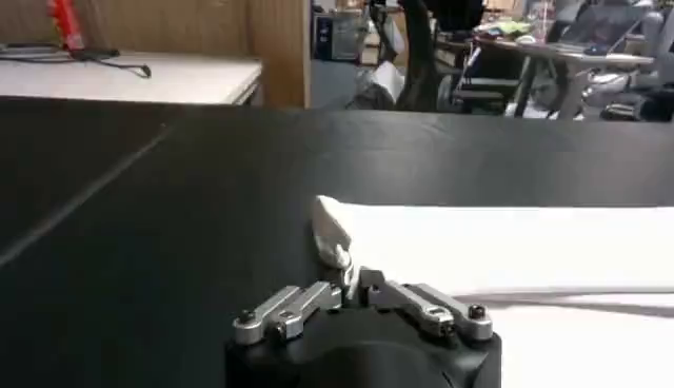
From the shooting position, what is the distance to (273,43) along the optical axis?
1.081 m

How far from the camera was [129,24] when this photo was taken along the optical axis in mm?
1194

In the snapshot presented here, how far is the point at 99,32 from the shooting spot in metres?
1.195

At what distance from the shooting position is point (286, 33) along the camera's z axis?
39.81 inches

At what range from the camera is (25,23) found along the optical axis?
1.160m

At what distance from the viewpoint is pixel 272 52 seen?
43.25 inches
